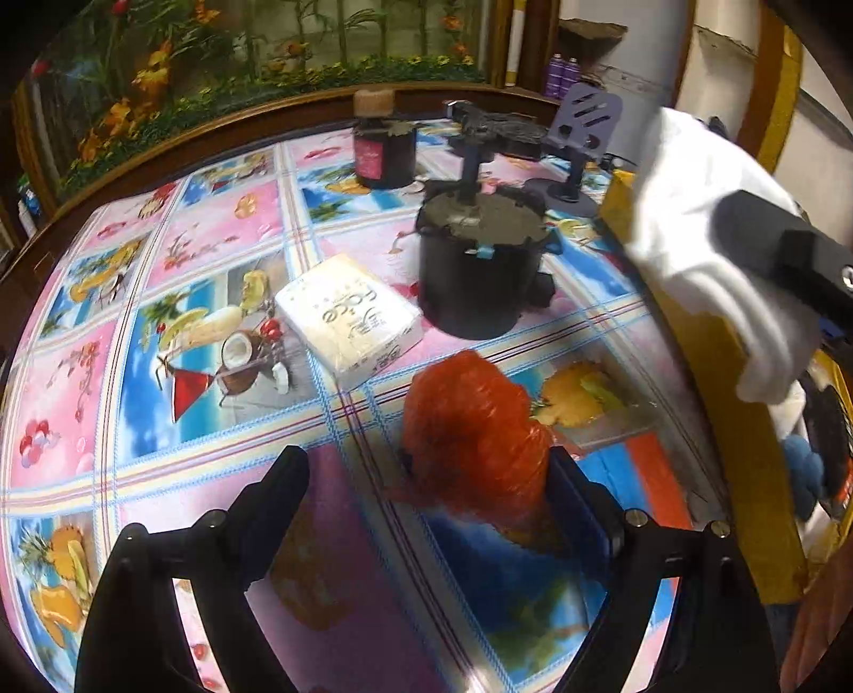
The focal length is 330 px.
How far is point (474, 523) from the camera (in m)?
0.114
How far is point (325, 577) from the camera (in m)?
0.098
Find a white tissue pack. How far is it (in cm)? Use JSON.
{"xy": [349, 317], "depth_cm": 14.3}
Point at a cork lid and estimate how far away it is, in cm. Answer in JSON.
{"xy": [374, 103], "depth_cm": 20.3}
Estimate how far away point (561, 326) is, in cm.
17.4
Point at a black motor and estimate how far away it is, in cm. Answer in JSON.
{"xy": [480, 267], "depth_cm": 12.6}
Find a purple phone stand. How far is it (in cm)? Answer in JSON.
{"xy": [581, 134], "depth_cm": 22.3}
